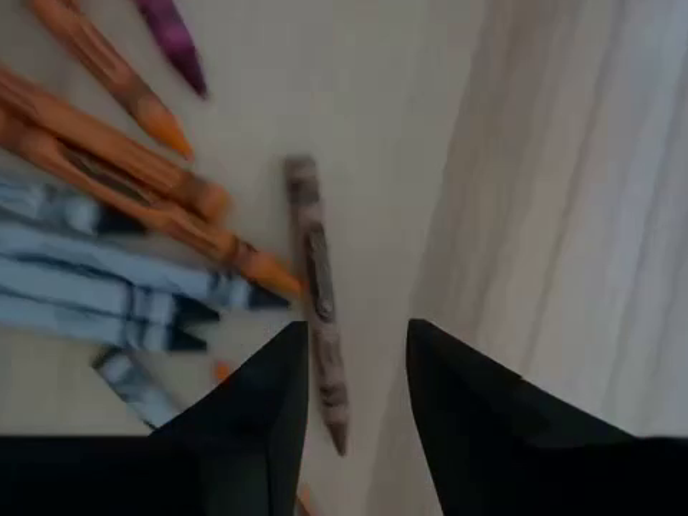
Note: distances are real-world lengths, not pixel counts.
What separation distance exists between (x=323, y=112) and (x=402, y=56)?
1.20 inches

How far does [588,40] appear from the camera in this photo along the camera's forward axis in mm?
163

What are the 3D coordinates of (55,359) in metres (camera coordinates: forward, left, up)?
(0.120, 0.078, -0.027)

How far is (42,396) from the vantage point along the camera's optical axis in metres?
0.119

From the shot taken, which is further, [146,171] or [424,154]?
[424,154]

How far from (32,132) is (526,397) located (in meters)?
0.121

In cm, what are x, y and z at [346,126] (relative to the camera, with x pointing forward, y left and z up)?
(13.9, 0.0, 3.9)

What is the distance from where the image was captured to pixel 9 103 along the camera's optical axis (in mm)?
106

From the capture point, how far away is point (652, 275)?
183 mm

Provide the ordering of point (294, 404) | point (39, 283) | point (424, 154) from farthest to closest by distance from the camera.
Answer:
point (424, 154)
point (39, 283)
point (294, 404)

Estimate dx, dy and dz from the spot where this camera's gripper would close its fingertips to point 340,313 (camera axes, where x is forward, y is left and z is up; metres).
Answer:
(0.035, 0.005, 0.002)

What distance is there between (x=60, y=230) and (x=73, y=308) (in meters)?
0.021

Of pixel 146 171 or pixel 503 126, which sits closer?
pixel 146 171

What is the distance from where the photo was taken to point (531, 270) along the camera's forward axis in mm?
165

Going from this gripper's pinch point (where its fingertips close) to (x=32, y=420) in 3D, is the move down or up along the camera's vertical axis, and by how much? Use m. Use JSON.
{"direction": "down", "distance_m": 0.025}

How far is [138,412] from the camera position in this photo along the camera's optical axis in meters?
0.124

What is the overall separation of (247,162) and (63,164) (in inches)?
1.84

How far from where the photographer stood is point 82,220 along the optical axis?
114 millimetres

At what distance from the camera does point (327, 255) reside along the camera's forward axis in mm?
136

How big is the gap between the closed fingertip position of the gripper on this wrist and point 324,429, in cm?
5.2

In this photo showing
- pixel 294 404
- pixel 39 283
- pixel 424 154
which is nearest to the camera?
pixel 294 404

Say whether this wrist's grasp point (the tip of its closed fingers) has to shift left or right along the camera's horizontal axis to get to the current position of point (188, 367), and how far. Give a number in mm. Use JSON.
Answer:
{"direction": "left", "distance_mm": 48}

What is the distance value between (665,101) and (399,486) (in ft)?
0.549

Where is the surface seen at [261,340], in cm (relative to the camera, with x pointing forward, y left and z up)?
(13.7, 2.5, -2.4)

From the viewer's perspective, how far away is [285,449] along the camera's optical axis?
0.240 ft

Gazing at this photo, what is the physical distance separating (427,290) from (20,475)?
13.0cm

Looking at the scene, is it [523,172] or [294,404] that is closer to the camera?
[294,404]
